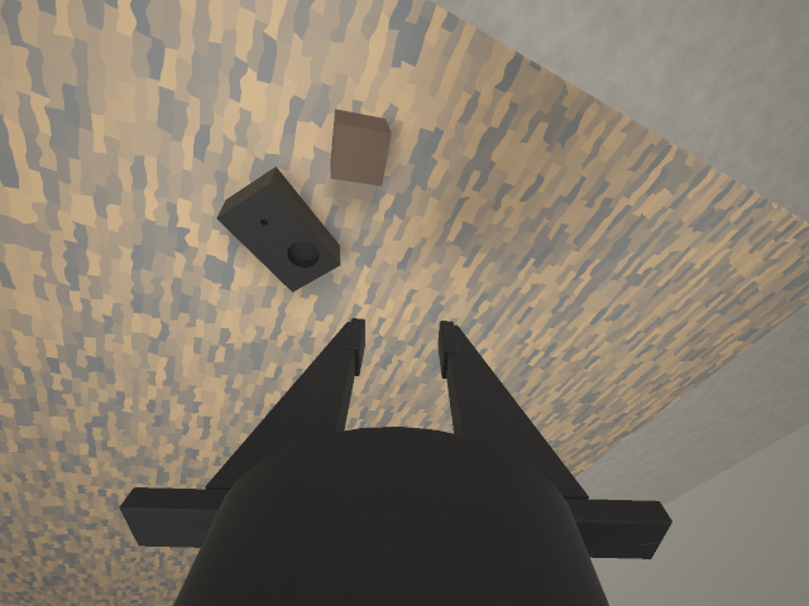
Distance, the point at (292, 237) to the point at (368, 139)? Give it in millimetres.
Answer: roughly 100 mm
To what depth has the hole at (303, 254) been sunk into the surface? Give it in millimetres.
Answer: roughly 12 mm
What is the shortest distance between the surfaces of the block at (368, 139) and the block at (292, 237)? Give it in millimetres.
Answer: roughly 40 mm
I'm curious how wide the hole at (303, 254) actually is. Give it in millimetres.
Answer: roughly 26 mm
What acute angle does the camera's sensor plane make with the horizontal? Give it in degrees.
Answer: roughly 41°
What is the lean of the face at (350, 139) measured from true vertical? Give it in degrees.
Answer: roughly 90°
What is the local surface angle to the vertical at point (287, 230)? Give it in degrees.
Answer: roughly 90°
